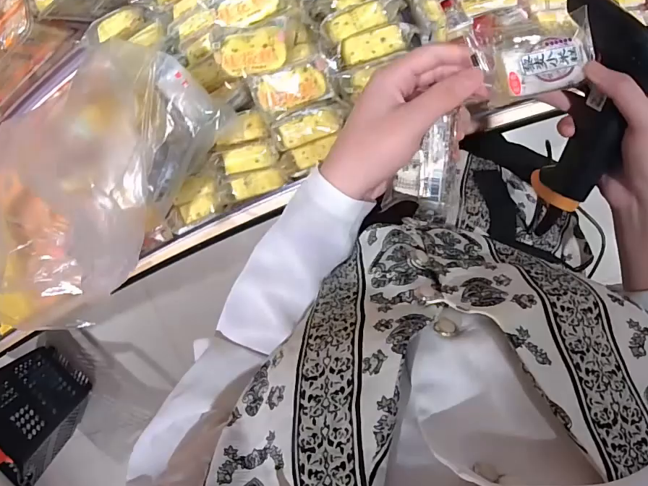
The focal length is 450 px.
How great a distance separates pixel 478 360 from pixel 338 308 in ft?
0.29

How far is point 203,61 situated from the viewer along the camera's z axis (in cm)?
39.4

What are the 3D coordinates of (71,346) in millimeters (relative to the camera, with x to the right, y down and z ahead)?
(-1192, 429, 1771)

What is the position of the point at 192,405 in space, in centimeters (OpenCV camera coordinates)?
(-9.9, 11.2, 29.5)

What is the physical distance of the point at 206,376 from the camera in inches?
11.93

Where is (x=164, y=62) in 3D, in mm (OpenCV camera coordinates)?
(-144, -154, 345)

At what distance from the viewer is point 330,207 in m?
0.28

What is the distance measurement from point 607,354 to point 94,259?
1.058ft

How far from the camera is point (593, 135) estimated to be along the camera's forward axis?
0.839 ft

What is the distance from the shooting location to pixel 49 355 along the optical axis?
1.76 metres

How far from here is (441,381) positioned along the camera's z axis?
0.19 metres

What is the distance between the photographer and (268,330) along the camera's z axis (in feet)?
1.02

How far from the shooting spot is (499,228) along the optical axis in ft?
1.13

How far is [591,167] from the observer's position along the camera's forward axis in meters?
0.27
